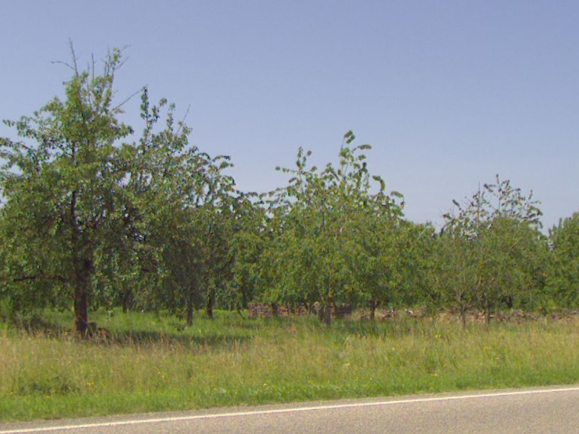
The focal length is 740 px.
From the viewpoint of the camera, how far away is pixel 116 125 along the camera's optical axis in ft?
58.8

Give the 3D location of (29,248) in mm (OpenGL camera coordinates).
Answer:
(-7302, -816, -20281)

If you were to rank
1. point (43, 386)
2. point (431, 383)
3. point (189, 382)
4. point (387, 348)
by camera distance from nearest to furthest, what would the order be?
point (43, 386) < point (189, 382) < point (431, 383) < point (387, 348)

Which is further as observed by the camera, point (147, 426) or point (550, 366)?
point (550, 366)

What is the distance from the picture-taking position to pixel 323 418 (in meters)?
8.56

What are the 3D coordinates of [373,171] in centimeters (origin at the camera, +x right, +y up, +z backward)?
(292, 151, -2662)

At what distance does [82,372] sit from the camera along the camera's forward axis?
1157cm

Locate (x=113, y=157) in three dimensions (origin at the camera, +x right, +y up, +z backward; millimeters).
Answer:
(-4439, 1435, -18429)

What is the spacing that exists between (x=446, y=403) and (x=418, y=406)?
0.47 meters

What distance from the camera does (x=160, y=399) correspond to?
9.44 metres

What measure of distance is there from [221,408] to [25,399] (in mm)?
2467

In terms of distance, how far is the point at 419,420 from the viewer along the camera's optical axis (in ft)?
28.6

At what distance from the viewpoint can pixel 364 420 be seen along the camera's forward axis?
27.8 ft

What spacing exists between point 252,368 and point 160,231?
558cm

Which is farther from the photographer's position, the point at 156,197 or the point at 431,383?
the point at 156,197

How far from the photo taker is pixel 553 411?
378 inches

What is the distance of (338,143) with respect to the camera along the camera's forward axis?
81.4 ft

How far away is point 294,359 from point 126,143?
24.1ft

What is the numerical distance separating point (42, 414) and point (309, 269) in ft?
50.4

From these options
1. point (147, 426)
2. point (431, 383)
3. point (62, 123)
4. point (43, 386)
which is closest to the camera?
point (147, 426)

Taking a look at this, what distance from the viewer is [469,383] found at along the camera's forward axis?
40.9 ft

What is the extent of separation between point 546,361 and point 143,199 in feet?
30.7

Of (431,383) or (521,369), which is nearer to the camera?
(431,383)
